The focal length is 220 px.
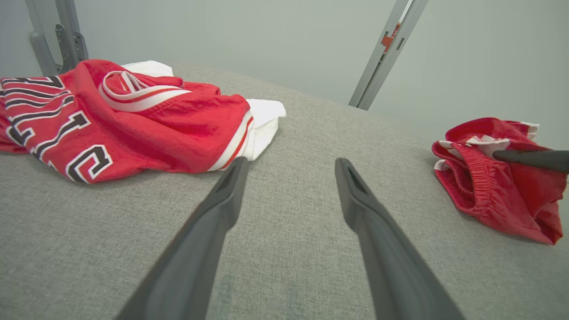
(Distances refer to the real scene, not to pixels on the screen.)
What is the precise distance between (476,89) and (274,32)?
68.3 centimetres

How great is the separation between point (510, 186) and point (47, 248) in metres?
0.429

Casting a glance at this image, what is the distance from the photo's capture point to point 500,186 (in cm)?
23.6

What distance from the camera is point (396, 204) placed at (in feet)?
0.803

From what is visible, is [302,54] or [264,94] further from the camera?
[302,54]

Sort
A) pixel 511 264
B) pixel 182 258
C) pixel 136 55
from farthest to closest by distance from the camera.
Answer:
1. pixel 136 55
2. pixel 511 264
3. pixel 182 258

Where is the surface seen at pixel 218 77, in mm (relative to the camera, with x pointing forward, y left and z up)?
(402, 122, 139)

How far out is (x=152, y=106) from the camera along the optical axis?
19.0 cm

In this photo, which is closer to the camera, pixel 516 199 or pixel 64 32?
pixel 516 199

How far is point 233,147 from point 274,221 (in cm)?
7.6

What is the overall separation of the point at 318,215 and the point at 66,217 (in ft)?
0.673

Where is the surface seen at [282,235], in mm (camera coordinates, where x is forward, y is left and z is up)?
(187, 1, -72)

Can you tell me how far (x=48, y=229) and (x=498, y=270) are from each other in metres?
0.404

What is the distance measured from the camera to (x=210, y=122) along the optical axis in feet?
0.654

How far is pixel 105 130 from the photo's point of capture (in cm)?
18.4

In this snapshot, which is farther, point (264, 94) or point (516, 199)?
point (264, 94)

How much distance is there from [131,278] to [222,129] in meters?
0.130

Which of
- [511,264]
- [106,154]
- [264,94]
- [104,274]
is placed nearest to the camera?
[104,274]

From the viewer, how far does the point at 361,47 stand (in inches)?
26.12

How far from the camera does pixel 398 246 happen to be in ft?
0.207

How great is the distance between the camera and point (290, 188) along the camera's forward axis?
8.85 inches

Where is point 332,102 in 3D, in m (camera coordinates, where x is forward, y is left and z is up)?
(0.449, -0.100, 0.102)

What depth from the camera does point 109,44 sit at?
2.438ft
